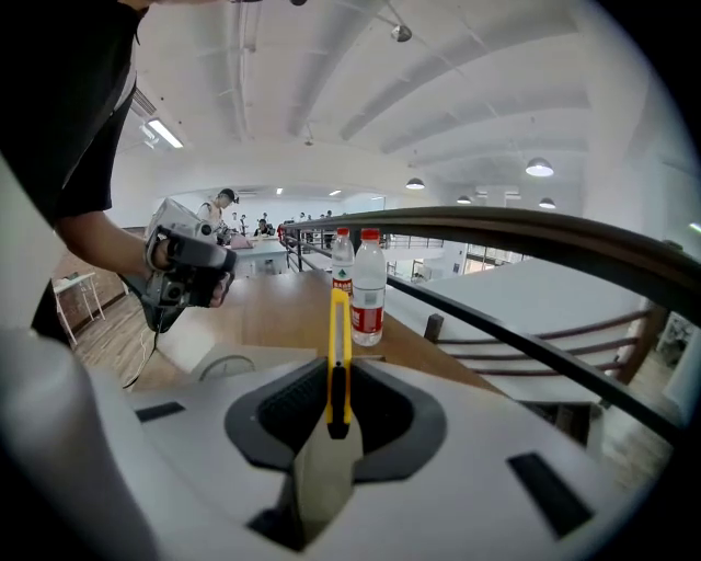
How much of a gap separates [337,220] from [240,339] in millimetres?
681

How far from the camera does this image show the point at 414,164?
4.713 meters

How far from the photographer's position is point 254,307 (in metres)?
0.495

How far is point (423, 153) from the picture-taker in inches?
158.71

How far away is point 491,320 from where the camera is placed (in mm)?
275

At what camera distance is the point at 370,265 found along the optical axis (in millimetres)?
275

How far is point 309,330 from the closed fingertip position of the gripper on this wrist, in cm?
30.6

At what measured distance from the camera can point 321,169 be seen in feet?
13.743

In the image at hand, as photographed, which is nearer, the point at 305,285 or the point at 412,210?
the point at 412,210

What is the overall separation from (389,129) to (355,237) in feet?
15.123

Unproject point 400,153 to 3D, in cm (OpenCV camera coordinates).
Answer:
(174.0, -393.5, 427.2)

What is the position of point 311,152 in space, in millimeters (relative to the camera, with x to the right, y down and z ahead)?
(-919, -3532, 3875)

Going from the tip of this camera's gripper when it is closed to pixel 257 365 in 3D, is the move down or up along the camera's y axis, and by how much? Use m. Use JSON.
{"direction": "down", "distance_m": 0.072}

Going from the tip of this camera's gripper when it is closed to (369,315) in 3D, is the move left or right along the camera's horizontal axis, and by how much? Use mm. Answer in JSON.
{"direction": "right", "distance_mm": 53}

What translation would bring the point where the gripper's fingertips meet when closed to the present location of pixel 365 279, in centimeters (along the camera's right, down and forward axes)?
(4.2, -5.2, 17.5)

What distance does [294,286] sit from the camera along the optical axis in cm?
67.0

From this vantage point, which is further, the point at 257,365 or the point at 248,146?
the point at 248,146

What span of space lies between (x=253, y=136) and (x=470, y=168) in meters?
6.575

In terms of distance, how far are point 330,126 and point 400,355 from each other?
16.672ft

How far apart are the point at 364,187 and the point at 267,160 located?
9.682 ft

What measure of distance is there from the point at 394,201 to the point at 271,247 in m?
5.363

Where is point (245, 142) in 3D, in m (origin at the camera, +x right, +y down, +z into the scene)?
(-2.532, -3.509, 3.112)

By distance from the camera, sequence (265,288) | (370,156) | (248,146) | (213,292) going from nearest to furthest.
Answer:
1. (213,292)
2. (265,288)
3. (248,146)
4. (370,156)

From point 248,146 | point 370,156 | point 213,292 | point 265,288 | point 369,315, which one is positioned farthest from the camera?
point 370,156

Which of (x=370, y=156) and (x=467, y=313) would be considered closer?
(x=467, y=313)

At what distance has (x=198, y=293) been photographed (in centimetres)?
17.5

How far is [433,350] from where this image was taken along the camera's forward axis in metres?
0.301
